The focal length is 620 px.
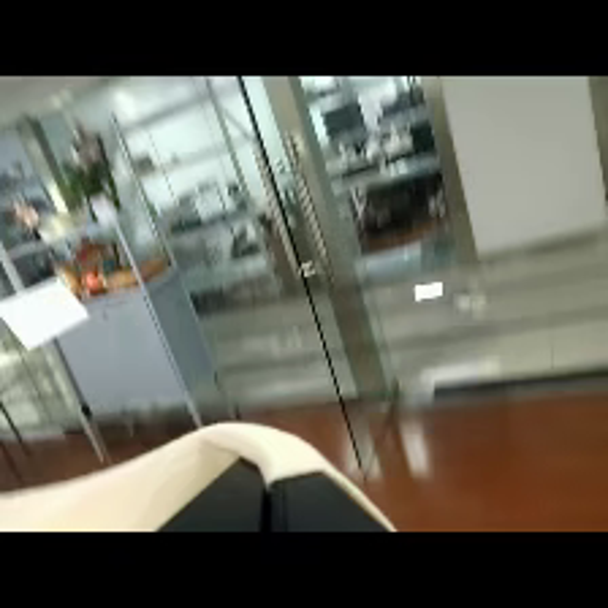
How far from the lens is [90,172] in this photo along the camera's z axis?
12.598 feet

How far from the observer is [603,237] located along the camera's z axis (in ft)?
10.30
